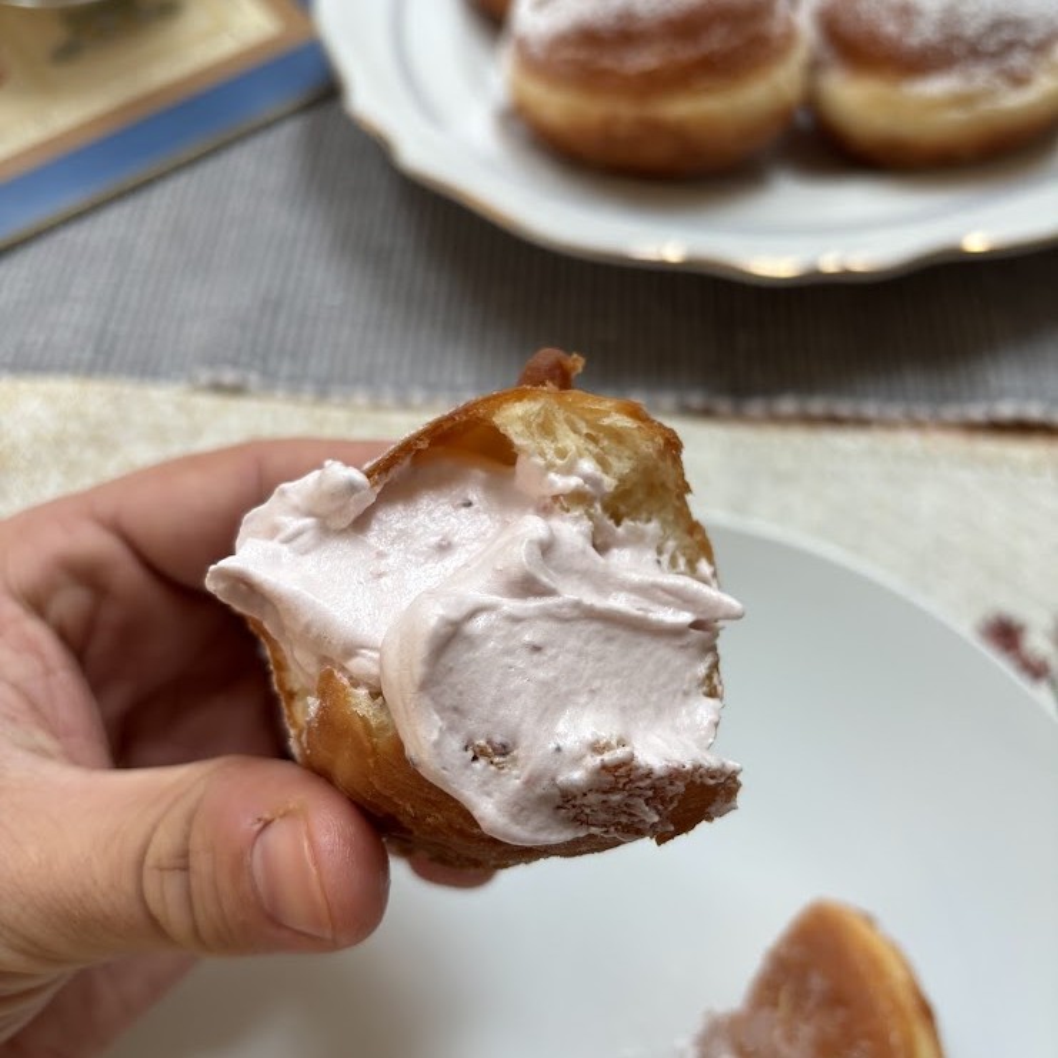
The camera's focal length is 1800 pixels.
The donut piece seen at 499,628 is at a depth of 210 millimetres.
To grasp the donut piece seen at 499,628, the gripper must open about 66 millimetres.
